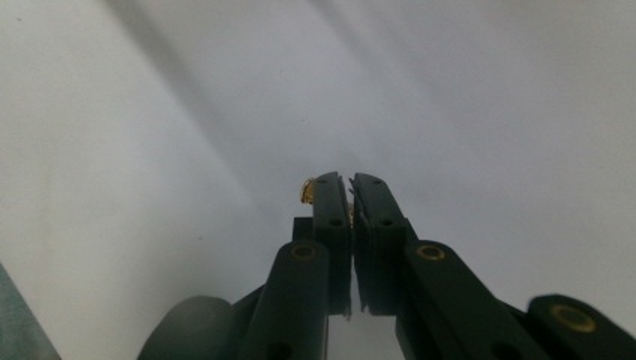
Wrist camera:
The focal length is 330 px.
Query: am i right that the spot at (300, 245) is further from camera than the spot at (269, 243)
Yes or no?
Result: no
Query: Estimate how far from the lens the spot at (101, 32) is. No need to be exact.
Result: 14 cm
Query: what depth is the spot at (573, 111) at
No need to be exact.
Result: 12 cm
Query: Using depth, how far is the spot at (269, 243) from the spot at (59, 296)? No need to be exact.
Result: 11 cm
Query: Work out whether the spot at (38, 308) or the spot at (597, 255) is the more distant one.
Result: the spot at (38, 308)
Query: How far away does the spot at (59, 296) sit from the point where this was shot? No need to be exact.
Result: 16 cm
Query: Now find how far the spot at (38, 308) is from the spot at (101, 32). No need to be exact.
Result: 13 cm
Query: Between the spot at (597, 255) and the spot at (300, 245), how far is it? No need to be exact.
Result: 12 cm
